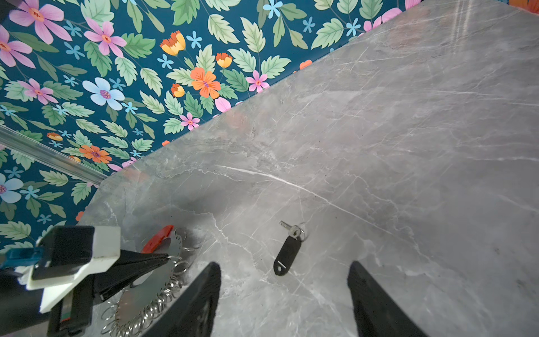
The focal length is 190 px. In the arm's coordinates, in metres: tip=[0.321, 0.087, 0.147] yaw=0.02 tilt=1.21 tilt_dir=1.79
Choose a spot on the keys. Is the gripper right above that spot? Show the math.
Keys: pixel (284, 257)
Where the gripper would land: (347, 298)
Error right in the image ≈ -0.065 m
Error up in the image ≈ 0.043 m
Image right, in the arm's axes = (cos(yaw), sin(yaw)) = (cos(0.02), sin(0.02)) = (1.000, 0.020)
Image up, in the arm's axes = (-sin(yaw), cos(yaw)) = (-0.020, 1.000)
Move = error right * image right + error up * image up = -0.065 * (1.000, 0.020) + 0.043 * (-0.020, 1.000) = (-0.066, 0.042) m
New position = tip + move = (0.321, 0.087) + (-0.066, 0.042) = (0.255, 0.129) m
Length of the move = sqrt((-0.066)^2 + 0.042^2) = 0.078 m
Lined up (within 0.02 m)? 0.078 >= 0.02, so no
